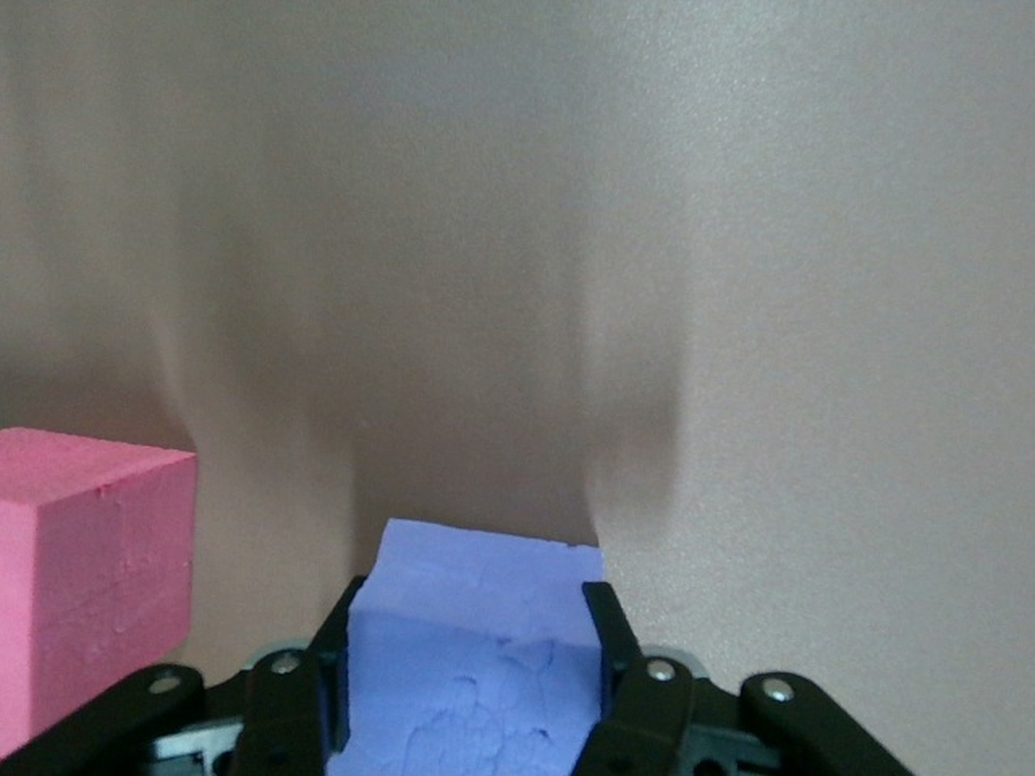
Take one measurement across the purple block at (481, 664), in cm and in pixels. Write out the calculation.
Physical span ≈ 5.0 cm
Edge pixels: (348, 644), (601, 682)
Span in the image = sqrt((601 - 348)^2 + (682 - 644)^2) = 256 px
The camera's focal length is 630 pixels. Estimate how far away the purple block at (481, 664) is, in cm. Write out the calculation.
Distance from the camera = focal length * physical span / span in the image = 630 * 5.0 / 256 = 12.3 cm
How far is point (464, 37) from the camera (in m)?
0.171
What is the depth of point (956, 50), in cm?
16.2
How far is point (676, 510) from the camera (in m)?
0.180
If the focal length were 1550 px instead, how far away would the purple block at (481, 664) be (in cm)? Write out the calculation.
Distance from the camera = focal length * physical span / span in the image = 1550 * 5.0 / 256 = 30.3 cm
